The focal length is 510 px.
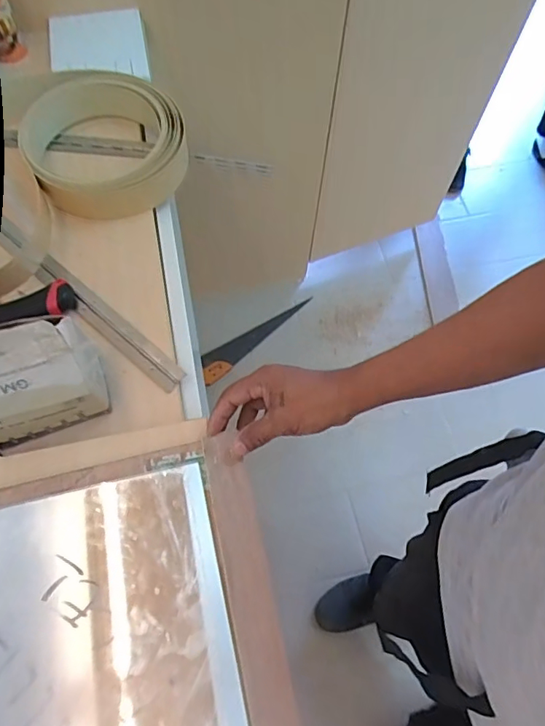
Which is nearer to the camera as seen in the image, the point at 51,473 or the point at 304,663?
the point at 51,473

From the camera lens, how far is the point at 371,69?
1.133 m

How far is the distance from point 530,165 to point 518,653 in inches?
71.94

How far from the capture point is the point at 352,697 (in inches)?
42.74

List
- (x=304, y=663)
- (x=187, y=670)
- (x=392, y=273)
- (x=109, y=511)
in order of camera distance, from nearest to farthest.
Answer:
1. (x=187, y=670)
2. (x=109, y=511)
3. (x=304, y=663)
4. (x=392, y=273)

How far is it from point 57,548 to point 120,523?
0.199 ft

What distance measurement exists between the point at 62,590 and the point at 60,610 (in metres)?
0.017

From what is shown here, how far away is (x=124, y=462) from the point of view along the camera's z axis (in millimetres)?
509

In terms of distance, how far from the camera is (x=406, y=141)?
4.787 ft

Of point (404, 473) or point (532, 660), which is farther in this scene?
point (404, 473)

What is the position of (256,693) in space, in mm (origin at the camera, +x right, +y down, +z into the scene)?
(-14, 281, 430)

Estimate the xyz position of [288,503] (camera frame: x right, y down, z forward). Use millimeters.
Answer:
(44, 373, 1347)

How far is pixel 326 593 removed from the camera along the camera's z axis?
3.874 ft

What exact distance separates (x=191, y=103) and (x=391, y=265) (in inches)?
30.99

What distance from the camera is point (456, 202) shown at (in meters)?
1.696

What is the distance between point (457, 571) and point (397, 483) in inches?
35.49

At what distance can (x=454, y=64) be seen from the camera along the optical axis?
4.073 ft

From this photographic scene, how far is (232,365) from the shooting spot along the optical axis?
1.438 metres

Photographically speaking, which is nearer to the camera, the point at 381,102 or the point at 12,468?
the point at 12,468

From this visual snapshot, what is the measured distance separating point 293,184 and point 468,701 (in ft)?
4.236

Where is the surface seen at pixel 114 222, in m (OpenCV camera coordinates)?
(-0.211, -0.188, 0.675)

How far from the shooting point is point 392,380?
1.464 feet

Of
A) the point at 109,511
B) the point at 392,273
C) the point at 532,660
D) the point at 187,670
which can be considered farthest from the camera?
the point at 392,273
